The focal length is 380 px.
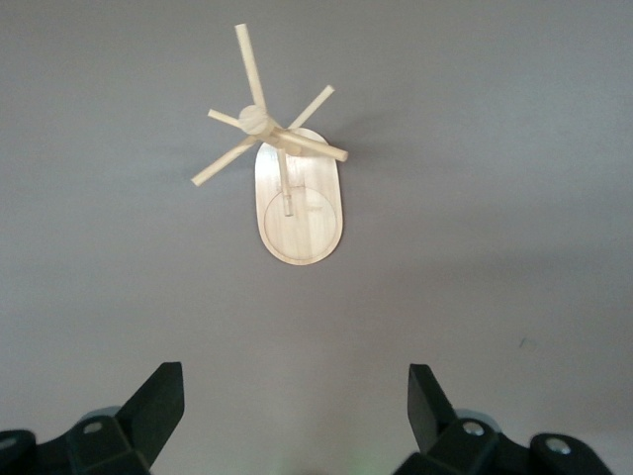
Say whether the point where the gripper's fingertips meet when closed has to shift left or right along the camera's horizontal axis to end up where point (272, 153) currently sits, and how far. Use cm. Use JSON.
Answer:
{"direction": "left", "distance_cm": 6.5}

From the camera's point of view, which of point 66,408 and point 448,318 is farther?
point 66,408

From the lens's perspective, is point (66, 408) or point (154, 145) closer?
point (154, 145)

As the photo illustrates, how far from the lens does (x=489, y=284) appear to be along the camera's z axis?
0.63 meters

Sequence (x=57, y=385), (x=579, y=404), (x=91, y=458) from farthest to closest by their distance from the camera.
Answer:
1. (x=57, y=385)
2. (x=579, y=404)
3. (x=91, y=458)

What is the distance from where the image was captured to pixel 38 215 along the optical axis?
65.6cm

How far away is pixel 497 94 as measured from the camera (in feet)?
1.92

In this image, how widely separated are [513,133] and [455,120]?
93mm

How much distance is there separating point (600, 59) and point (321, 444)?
77.7cm

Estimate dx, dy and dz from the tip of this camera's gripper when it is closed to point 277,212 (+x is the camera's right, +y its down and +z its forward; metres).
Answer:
(-0.058, -0.110, 0.461)

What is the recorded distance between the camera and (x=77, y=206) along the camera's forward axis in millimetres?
650

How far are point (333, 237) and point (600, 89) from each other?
0.46 meters

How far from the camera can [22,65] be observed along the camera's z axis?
0.62 meters

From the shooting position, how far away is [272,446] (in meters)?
0.70

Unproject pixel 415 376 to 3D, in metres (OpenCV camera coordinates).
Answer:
(0.035, 0.049, 0.140)

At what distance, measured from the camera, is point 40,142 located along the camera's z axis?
0.64 m

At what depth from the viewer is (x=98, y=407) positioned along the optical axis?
70.8cm

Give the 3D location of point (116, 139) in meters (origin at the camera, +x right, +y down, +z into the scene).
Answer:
(-0.336, -0.170, 0.629)

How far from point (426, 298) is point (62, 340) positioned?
654mm

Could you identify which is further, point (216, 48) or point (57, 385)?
point (57, 385)

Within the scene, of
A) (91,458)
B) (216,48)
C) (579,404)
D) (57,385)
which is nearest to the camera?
(91,458)

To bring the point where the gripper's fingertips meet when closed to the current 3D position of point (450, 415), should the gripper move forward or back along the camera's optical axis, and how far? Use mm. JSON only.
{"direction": "back", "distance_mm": 48}

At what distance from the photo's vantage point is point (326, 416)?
2.249 ft

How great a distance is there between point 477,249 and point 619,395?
35.3cm

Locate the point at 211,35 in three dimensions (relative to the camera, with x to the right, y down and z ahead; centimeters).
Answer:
(-17.0, -32.5, 59.8)

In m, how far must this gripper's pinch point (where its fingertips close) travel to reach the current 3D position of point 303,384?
0.55

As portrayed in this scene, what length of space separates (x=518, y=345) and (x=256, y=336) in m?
0.45
